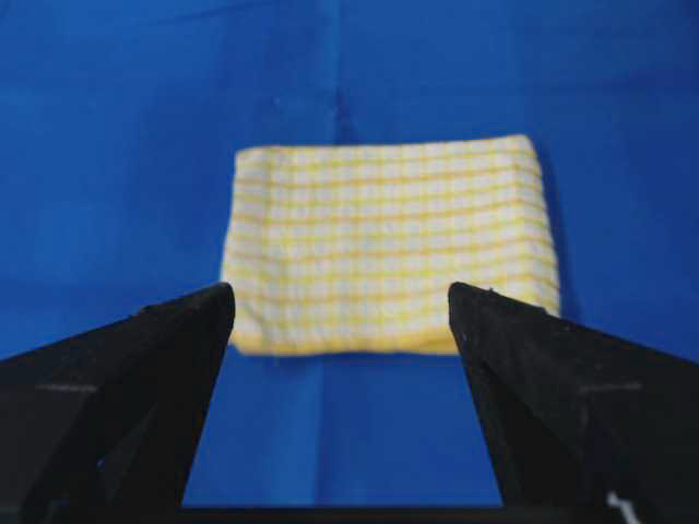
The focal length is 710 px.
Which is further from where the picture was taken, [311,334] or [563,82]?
[563,82]

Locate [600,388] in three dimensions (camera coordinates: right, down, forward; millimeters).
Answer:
(31, 14, 86)

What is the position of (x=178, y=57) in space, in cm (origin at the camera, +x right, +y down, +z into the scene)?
(-12.1, -15.6, 51.5)

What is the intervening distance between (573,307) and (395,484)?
136mm

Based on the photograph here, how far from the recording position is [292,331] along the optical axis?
14.72 inches

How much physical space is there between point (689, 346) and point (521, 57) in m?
0.230

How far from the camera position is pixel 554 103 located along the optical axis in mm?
462

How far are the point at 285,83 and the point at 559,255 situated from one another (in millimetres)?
223

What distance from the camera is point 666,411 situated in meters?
0.081

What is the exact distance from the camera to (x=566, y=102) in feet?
1.512

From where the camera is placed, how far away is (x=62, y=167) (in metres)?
0.466

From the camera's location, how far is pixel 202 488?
13.49 inches

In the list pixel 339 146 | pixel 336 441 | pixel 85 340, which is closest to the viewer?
pixel 85 340

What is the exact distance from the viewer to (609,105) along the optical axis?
1.498 feet

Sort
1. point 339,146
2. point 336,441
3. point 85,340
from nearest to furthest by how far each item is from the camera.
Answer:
point 85,340
point 336,441
point 339,146

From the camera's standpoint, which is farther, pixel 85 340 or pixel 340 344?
pixel 340 344

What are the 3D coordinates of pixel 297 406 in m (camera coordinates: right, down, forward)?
(-0.024, 0.068, 0.362)

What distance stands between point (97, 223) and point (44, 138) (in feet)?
0.302

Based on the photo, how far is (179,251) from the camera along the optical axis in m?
0.421

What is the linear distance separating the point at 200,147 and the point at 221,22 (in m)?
0.126

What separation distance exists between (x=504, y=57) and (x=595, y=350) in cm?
42.8

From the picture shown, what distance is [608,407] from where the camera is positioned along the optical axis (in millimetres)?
82

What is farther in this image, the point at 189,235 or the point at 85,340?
the point at 189,235
